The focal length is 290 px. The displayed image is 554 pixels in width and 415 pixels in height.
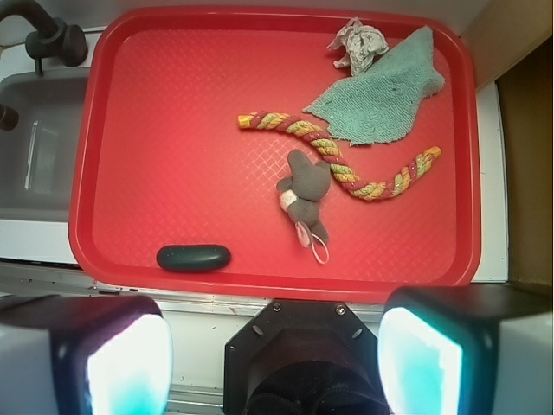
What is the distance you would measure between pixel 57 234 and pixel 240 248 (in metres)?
0.23

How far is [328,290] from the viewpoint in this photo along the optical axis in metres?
0.29

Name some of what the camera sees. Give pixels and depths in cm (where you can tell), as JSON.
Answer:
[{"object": "tray", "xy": [172, 112], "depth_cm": 32.6}, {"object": "plush mouse", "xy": [305, 191], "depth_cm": 28.3}, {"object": "white paper", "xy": [357, 42], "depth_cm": 27.8}, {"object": "striped rope", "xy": [338, 170]}, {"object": "blue cloth", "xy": [381, 104], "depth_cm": 29.6}]

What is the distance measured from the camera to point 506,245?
30.4 centimetres

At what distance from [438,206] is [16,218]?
516mm

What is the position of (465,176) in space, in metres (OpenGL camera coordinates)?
(0.216, 0.037, -0.294)

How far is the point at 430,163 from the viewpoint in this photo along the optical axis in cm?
29.8

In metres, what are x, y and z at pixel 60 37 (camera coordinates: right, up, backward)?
(-0.260, 0.223, -0.334)

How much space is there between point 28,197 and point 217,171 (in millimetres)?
258

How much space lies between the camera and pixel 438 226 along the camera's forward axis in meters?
0.30

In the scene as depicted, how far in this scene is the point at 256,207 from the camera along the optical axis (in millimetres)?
313

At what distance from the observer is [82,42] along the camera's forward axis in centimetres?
35.4

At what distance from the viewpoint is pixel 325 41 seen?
322mm

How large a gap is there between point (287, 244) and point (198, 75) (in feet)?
0.72

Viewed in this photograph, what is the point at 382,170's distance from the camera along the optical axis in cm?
30.7
